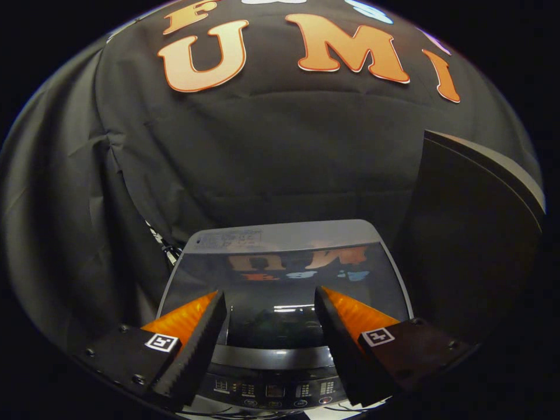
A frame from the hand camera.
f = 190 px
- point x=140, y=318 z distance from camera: 50.7 centimetres.
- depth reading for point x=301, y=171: 57.8 centimetres.
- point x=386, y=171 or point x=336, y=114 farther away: Point x=386, y=171.
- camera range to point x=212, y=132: 52.1 centimetres.
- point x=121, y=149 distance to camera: 45.9 centimetres.
